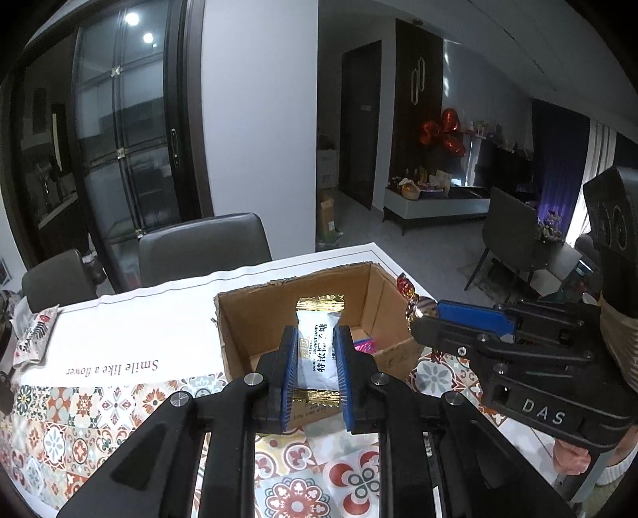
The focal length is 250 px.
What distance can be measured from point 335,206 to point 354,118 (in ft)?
4.020

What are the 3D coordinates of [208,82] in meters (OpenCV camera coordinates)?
(-0.511, -0.894, 0.824)

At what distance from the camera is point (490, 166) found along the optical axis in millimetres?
2655

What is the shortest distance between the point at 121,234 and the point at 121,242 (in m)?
0.060

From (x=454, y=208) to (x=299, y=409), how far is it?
2780mm

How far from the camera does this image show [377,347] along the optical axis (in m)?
0.395

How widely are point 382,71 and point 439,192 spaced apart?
4.723ft

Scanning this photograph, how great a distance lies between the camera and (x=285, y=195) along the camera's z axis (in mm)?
1327

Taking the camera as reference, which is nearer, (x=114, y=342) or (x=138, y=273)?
(x=114, y=342)

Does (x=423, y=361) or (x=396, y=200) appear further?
(x=396, y=200)

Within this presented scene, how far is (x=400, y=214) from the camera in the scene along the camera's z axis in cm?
226.9

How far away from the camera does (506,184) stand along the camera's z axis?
105.19 inches

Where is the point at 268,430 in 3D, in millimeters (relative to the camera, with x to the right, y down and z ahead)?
(-16, 52, 67)

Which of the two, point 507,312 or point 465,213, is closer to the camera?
point 507,312

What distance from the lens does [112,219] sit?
1.073 metres

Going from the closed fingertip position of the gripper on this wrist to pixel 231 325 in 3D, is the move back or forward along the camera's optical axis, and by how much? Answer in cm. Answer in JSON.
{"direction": "forward", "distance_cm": 19.3}

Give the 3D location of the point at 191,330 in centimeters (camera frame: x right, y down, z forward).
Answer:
(-24.7, 11.7, 43.2)

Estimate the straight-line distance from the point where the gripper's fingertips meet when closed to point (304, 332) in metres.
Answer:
0.013

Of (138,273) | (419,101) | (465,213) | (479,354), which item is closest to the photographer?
(479,354)

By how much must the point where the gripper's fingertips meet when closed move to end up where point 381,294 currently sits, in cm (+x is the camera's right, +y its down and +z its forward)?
(9.7, 0.0, 22.4)

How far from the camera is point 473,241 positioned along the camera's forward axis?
2.313 m

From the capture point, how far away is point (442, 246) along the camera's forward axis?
7.184ft

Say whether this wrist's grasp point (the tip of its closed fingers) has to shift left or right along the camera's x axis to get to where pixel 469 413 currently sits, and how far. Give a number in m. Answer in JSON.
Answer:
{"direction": "right", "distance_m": 0.049}

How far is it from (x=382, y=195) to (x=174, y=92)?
2.250 metres

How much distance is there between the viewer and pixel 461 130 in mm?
2152

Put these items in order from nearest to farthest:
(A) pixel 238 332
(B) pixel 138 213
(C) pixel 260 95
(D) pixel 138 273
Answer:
1. (A) pixel 238 332
2. (C) pixel 260 95
3. (B) pixel 138 213
4. (D) pixel 138 273

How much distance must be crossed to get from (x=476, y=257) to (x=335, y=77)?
2.961 meters
